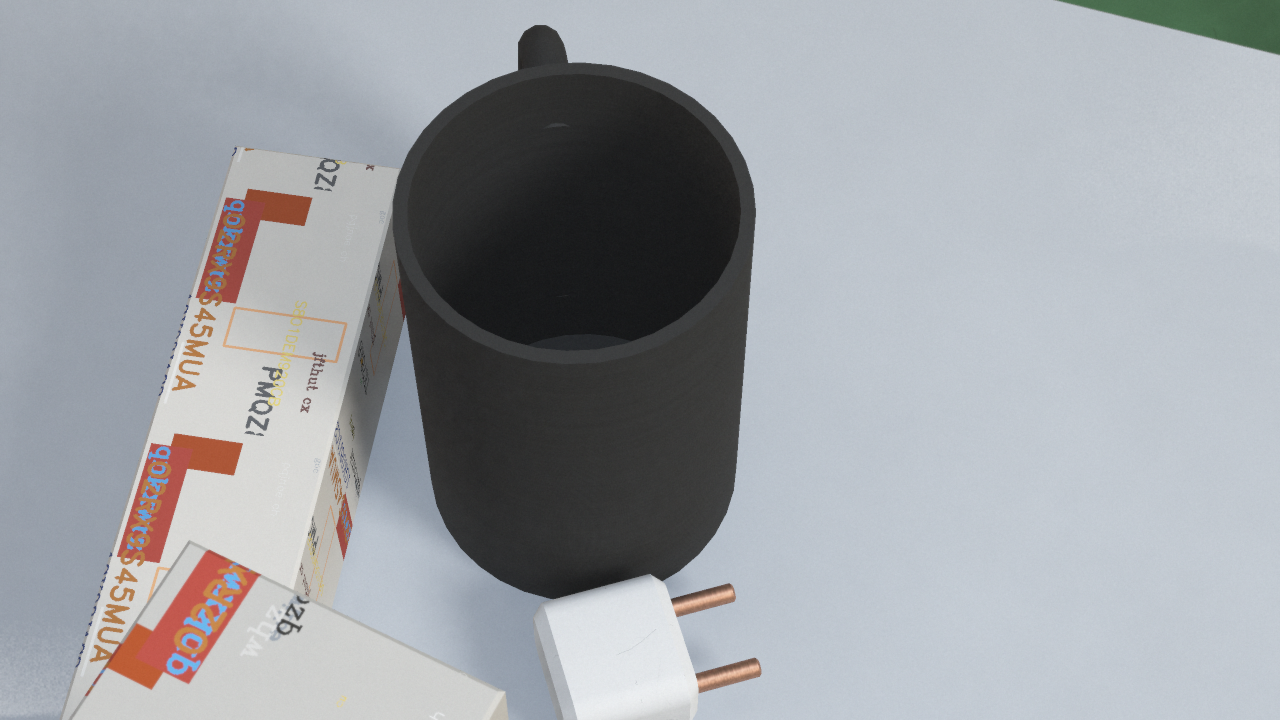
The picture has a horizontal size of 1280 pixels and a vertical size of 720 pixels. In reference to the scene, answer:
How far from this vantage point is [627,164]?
0.528 meters

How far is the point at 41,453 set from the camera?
1.902ft

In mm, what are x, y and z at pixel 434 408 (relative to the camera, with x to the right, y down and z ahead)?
(-44, 10, 516)

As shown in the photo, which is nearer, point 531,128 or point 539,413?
point 539,413

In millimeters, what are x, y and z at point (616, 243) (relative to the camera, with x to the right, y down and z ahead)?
(-5, -27, 556)

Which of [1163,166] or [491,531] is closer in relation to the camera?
[491,531]

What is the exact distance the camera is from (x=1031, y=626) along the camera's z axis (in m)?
0.557

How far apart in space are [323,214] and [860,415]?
0.137 meters

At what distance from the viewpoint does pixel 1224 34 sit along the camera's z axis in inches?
66.13

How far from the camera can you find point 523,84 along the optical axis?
503 mm

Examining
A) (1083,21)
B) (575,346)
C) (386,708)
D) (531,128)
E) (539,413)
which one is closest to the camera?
(386,708)

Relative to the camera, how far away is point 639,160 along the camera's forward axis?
1.721 ft

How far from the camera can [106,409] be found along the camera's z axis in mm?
586

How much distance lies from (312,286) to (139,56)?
124 millimetres

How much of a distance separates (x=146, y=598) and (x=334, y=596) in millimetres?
59

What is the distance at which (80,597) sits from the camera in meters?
0.560

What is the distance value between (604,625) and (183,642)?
0.171 meters

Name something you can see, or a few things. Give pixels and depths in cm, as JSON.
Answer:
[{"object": "plug", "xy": [628, 652], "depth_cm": 52.9}]
